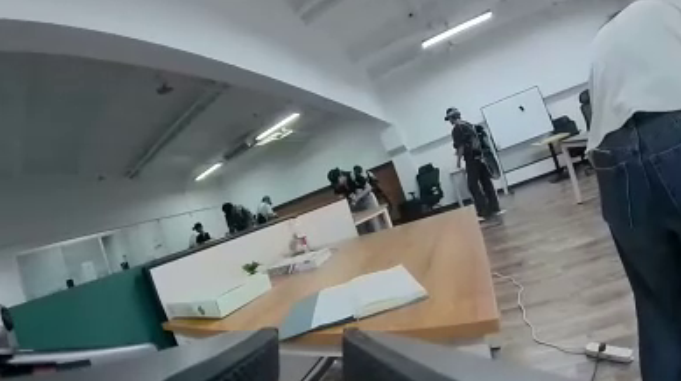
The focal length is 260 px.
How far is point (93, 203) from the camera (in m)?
4.44
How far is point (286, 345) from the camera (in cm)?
49.7
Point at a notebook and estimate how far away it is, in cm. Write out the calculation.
Position in the image: (375, 292)
Opposite edges: (282, 323), (414, 280)
Size in pixels = √((414 - 282)² + (323 - 280)²) = 139 px
Actual size ≈ 29.4 cm
Distance = focal length × actual size / size in pixels = 260 × 29.4 / 139 = 55.0 cm
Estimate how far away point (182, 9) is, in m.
1.49
